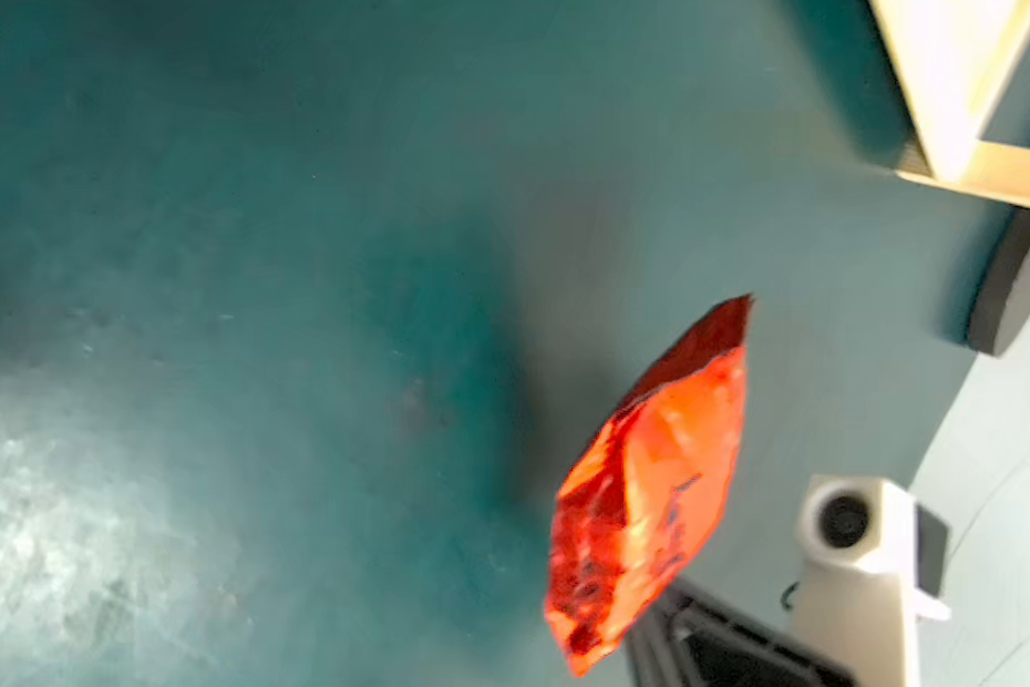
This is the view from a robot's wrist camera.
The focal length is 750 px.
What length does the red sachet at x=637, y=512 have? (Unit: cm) Best guess, 8.5cm.
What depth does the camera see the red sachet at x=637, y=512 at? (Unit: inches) Maybe 7.2in.
